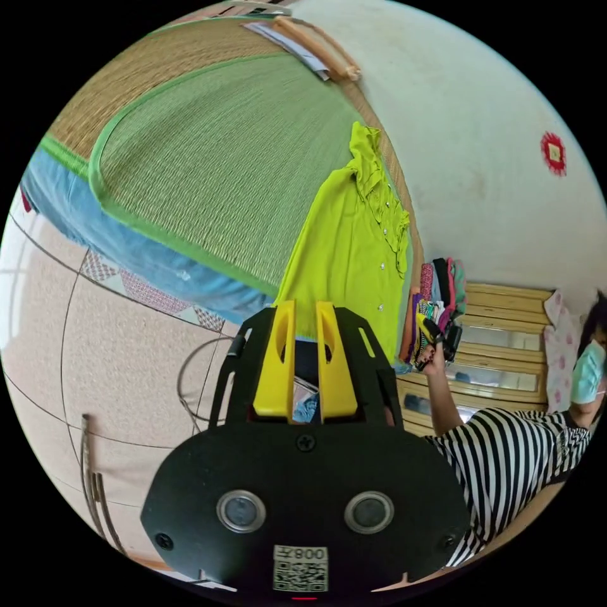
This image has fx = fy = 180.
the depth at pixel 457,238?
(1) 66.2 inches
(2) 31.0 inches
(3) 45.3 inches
(3) 45.3 inches
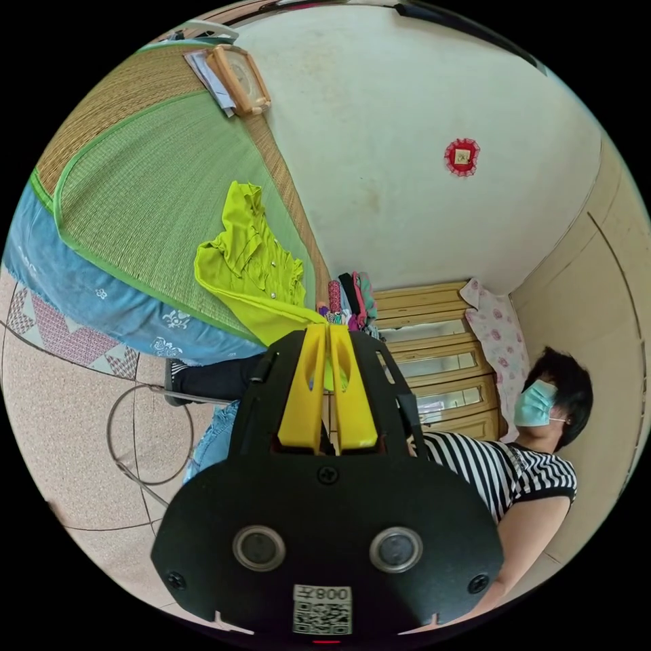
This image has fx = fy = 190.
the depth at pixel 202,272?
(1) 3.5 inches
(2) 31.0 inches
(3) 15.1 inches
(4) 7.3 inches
(3) 15.1 inches
